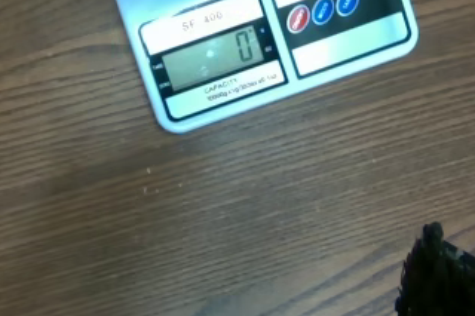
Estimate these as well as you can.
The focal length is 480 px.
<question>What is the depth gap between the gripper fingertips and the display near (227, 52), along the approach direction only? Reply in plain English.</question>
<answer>Approx. 0.171 m.</answer>
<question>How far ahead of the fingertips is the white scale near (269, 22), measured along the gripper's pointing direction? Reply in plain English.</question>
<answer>0.178 m in the pointing direction.</answer>
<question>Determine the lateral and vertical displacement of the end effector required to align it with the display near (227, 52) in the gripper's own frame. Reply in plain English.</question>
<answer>Move the gripper 0.024 m right and 0.025 m down.</answer>
